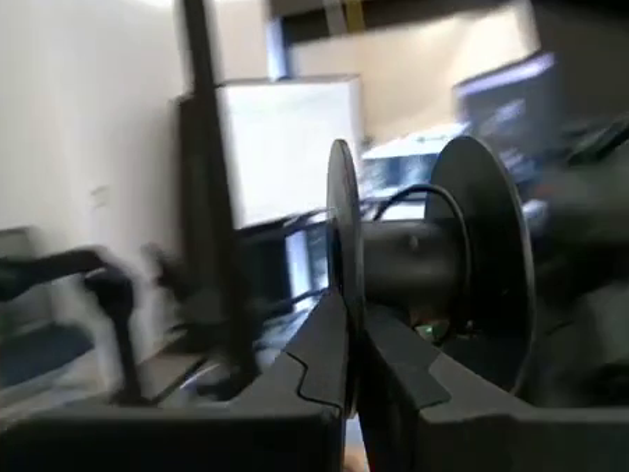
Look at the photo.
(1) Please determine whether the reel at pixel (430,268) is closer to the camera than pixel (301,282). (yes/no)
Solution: yes
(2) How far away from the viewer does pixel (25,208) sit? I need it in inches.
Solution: 102.8 in
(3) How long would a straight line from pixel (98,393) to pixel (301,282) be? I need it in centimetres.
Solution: 150.4 cm
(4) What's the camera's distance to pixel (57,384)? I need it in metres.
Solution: 2.400 m
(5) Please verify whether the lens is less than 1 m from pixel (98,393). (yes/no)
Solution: no
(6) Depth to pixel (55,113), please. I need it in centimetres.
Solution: 243.0 cm
